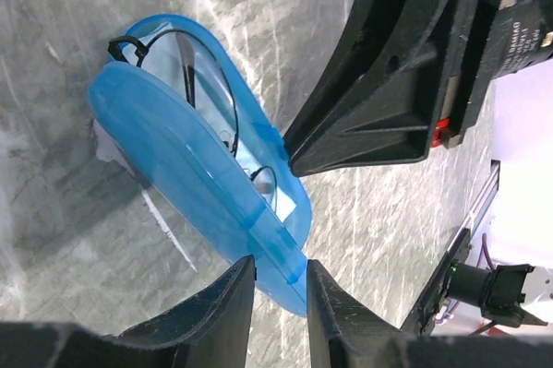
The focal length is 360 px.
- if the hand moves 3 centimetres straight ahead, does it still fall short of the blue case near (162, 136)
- no
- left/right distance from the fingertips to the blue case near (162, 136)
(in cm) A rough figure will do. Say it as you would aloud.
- left four centimetres
